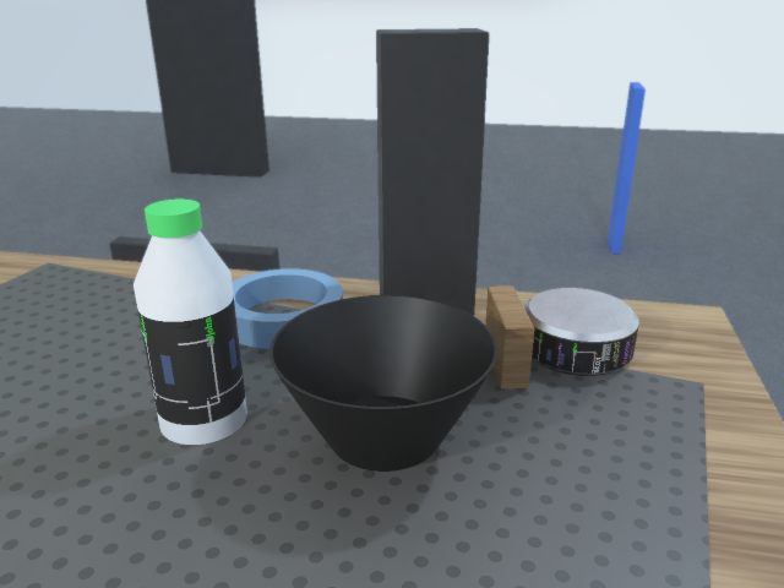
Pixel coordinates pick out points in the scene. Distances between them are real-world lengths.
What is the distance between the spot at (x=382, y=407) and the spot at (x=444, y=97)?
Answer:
25.9 cm.
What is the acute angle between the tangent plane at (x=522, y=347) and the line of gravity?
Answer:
0°.
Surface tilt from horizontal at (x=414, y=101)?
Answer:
90°.
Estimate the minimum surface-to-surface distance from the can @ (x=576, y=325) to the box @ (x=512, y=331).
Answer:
0.6 cm.
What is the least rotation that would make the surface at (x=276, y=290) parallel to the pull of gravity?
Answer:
0°.
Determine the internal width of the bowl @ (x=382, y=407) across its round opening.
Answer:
13.0 cm.
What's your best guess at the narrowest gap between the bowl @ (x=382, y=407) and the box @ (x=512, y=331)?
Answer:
3.3 cm.
